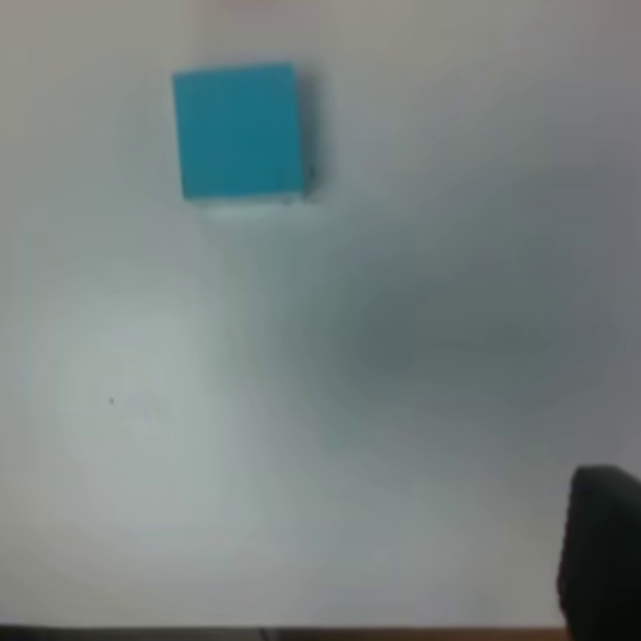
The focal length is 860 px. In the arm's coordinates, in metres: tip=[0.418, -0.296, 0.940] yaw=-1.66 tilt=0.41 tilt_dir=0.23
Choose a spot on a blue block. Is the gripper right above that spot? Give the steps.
Blue block: pixel (240, 128)
Spot straight below the gripper: (311, 385)
Offset right in the image ≈ -0.021 m
Offset up in the image ≈ 0.088 m
Image right, in the arm's axes = (cos(yaw), sin(yaw)) = (cos(-1.66), sin(-1.66)) = (-0.089, -0.996)
Image up, in the arm's axes = (-sin(yaw), cos(yaw)) = (0.996, -0.089)
Move = offset right × image right + offset up × image up = -0.021 × (-0.089, -0.996) + 0.088 × (0.996, -0.089) = (0.090, 0.013) m
New position = tip + move = (0.418, -0.296) + (0.090, 0.013) = (0.508, -0.283) m
Distance to move = √(0.090² + 0.013²) = 0.091 m
Lined up (within 0.02 m)? 0.091 ≥ 0.02, so no
